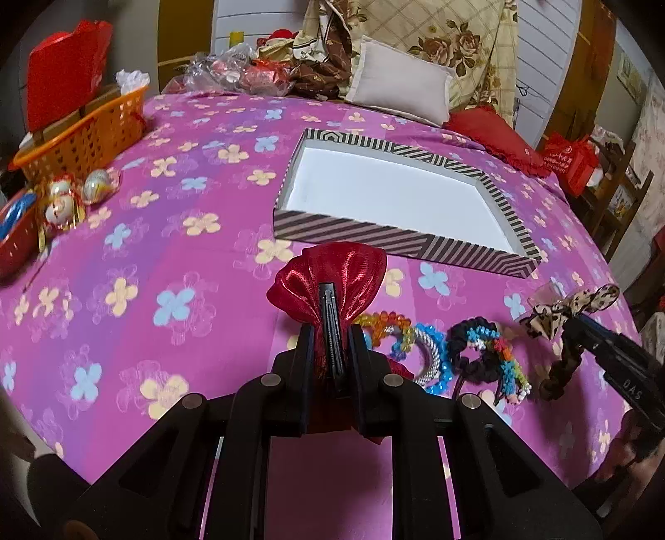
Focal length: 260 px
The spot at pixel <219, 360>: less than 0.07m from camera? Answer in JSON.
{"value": false}
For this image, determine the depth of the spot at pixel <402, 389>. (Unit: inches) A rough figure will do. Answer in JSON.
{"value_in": 3}
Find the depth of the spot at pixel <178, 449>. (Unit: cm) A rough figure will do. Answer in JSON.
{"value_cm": 4}
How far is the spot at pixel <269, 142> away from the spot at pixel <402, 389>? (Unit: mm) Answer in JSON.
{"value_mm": 398}
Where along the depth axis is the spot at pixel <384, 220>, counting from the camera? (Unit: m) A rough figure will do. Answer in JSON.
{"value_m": 0.29}
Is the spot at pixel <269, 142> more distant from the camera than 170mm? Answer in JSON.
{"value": true}
